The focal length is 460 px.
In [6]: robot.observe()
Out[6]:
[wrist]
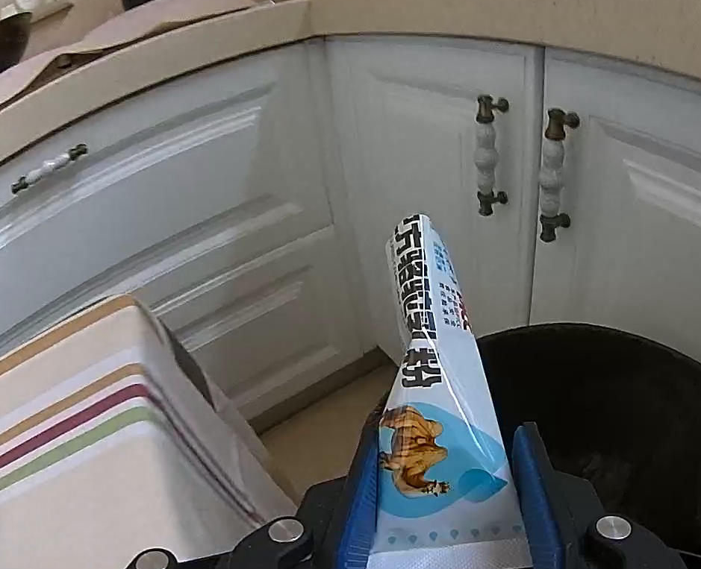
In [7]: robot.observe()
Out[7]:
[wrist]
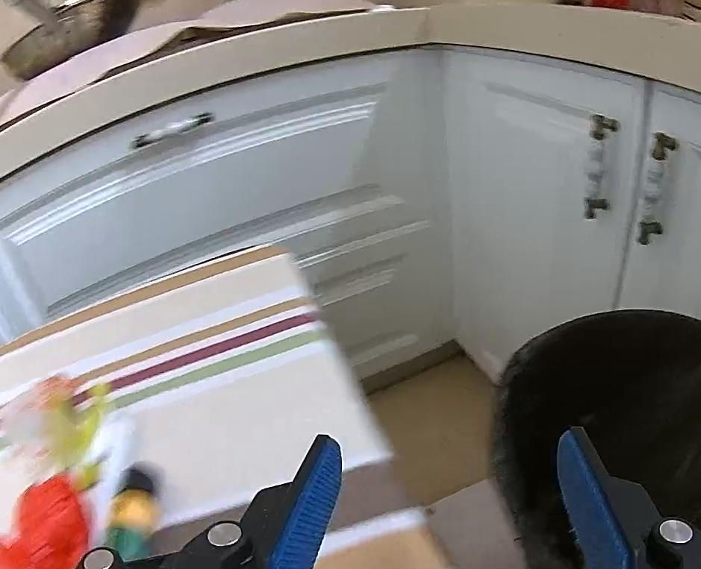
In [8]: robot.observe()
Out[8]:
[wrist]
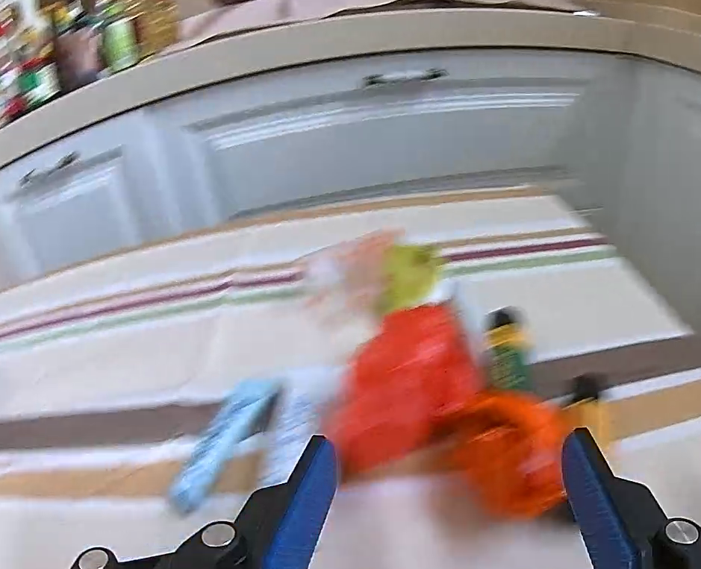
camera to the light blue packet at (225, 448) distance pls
Roughly 20.5 cm
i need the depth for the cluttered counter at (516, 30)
Roughly 59.6 cm
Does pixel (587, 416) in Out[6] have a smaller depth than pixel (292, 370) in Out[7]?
No
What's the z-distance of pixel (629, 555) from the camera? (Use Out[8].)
Roughly 5.8 cm
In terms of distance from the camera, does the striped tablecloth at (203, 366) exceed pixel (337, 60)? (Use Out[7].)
No
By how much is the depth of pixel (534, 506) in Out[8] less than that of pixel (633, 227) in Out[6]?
16.7 cm
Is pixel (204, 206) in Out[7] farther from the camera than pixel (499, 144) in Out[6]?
Yes
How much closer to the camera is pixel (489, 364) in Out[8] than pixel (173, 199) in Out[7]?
43.7 cm
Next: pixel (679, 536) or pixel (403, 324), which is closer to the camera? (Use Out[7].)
Pixel (679, 536)
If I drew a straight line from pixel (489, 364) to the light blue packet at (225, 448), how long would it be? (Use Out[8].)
Roughly 13.3 cm
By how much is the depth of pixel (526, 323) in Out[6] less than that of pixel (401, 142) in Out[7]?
25.5 cm
